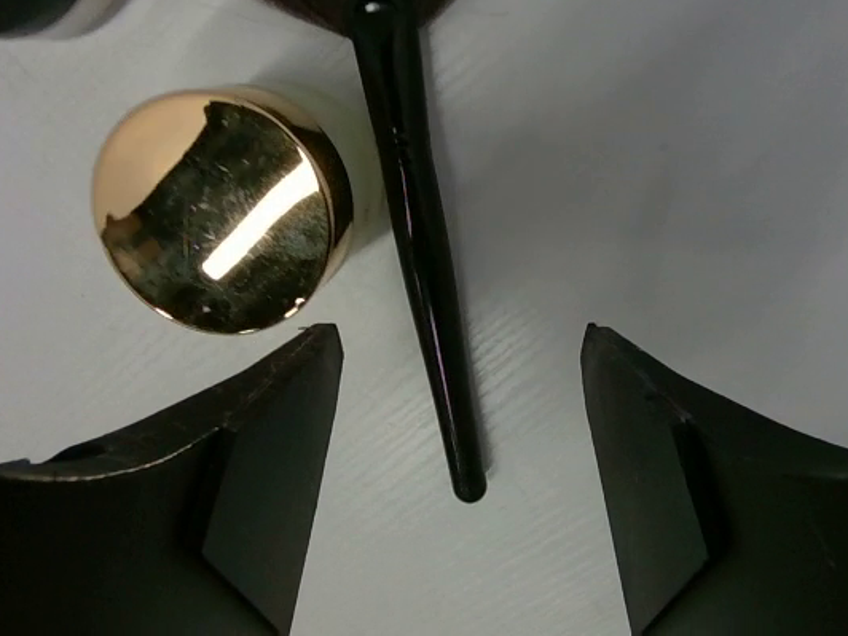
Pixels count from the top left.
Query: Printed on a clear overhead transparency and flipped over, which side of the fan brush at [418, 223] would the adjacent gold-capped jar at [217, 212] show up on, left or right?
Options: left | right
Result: right
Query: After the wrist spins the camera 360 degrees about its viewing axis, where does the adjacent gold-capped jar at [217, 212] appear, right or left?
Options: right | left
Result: left
